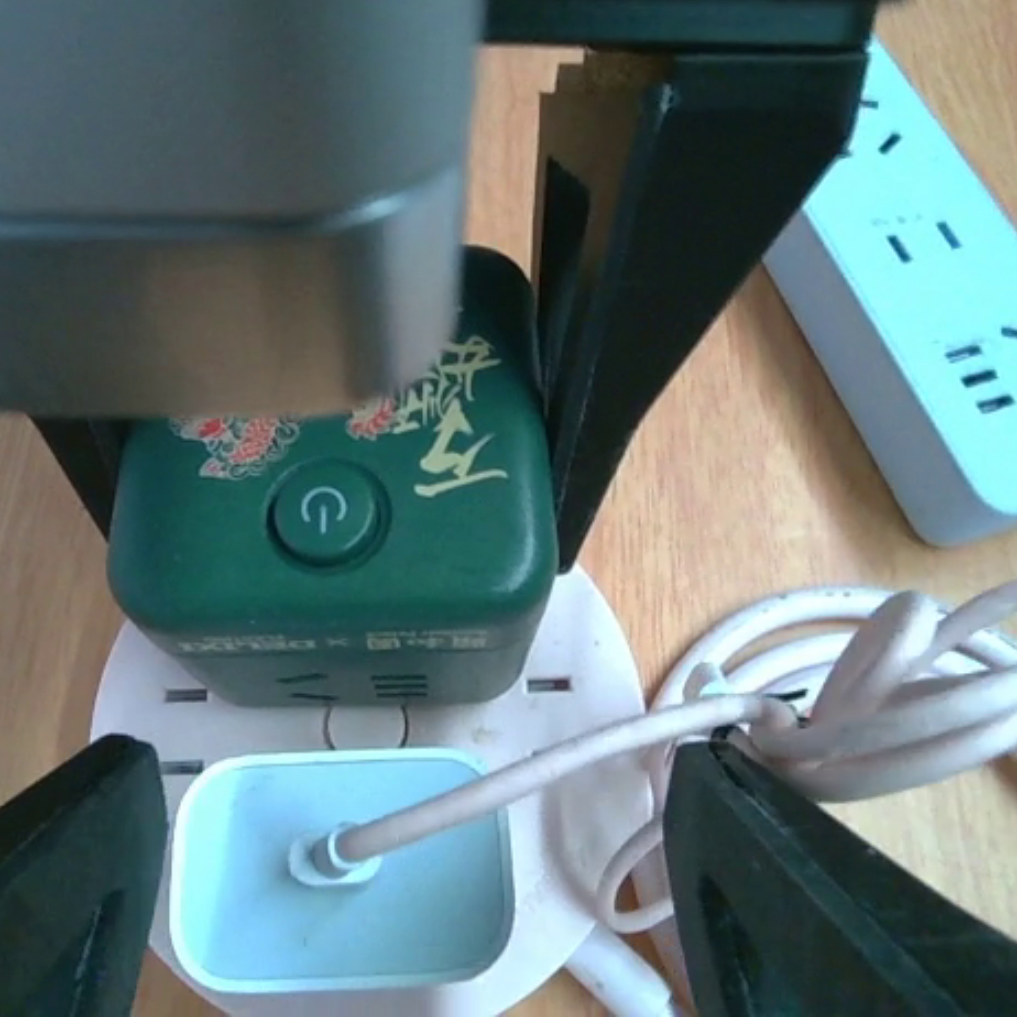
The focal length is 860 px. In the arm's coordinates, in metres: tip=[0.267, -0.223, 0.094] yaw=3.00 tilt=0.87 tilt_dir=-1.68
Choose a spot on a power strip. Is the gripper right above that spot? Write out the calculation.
Power strip: at (978, 390)
Going straight down, the gripper lands at: (418, 789)
Offset right in the image ≈ 0.115 m
Offset up in the image ≈ 0.084 m
Image right, in the arm's axes = (cos(yaw), sin(yaw)) = (cos(3.00), sin(3.00)) = (-0.990, 0.141)
Image up, in the arm's axes = (-sin(yaw), cos(yaw)) = (-0.141, -0.990)
Move = offset right * image right + offset up * image up = 0.115 * (-0.990, 0.141) + 0.084 * (-0.141, -0.990) = (-0.126, -0.067) m
Goal = tip + move = (0.267, -0.223) + (-0.126, -0.067) = (0.141, -0.290) m
Distance to move = sqrt((-0.126)^2 + (-0.067)^2) = 0.143 m
Lined up (within 0.02 m)? 0.143 >= 0.02, so no
